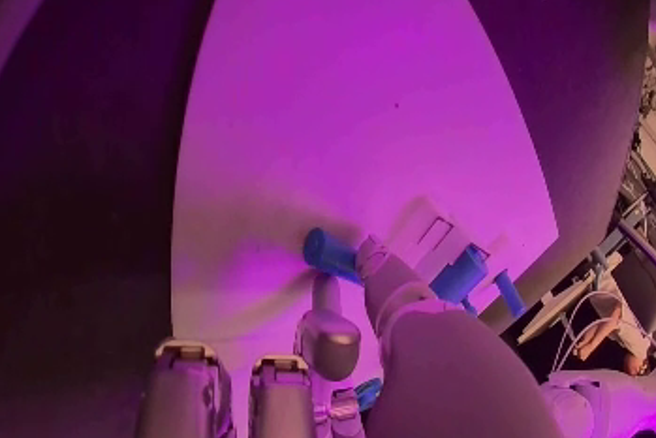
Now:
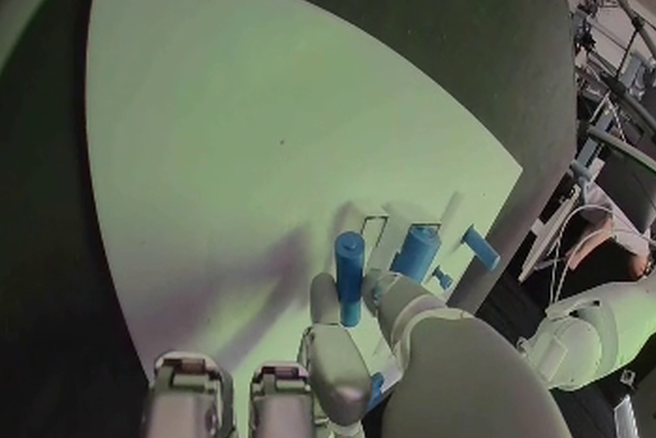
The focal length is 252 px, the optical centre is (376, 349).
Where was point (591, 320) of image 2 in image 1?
[588, 397]
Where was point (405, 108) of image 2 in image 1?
[494, 133]
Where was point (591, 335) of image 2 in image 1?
[586, 411]
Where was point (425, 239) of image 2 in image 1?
[477, 262]
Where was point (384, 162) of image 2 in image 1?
[462, 173]
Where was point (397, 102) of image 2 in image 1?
[491, 124]
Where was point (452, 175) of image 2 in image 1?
[506, 214]
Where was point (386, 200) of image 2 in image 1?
[451, 210]
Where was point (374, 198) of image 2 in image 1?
[443, 203]
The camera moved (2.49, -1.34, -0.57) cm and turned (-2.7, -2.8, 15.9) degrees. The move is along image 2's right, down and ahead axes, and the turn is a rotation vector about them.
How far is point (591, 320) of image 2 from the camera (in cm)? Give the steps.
In image 1: (588, 397)
Lens distortion: too large to triangulate
Estimated depth ≈ 29.5 cm
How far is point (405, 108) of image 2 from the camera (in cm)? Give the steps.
In image 1: (494, 133)
Lens distortion: too large to triangulate
Estimated depth ≈ 10.4 cm
